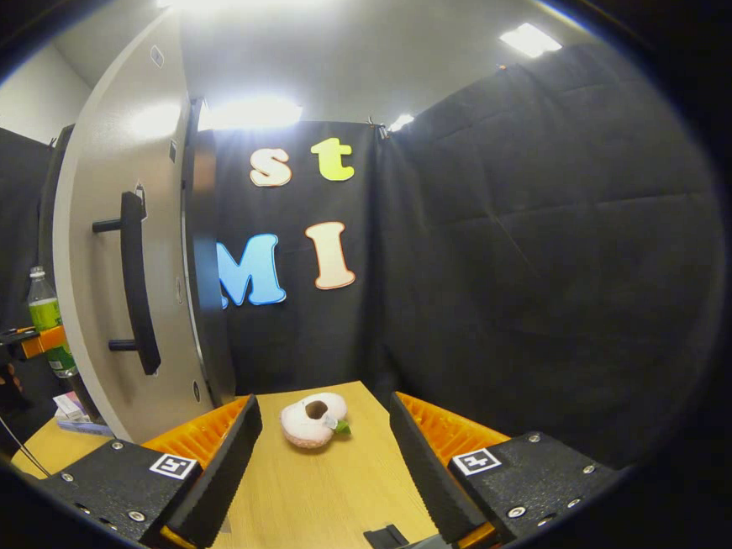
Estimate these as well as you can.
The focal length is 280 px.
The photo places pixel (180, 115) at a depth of 287 millimeters.
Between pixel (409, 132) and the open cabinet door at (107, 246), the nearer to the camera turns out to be the open cabinet door at (107, 246).
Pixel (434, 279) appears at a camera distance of 840 millimeters.
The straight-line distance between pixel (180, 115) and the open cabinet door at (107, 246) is 340 millimeters.
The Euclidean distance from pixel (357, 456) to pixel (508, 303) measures 558 millimeters.
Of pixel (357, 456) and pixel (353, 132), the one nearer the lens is pixel (357, 456).
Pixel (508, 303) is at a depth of 634 millimeters.
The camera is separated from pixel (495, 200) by 650 millimeters.
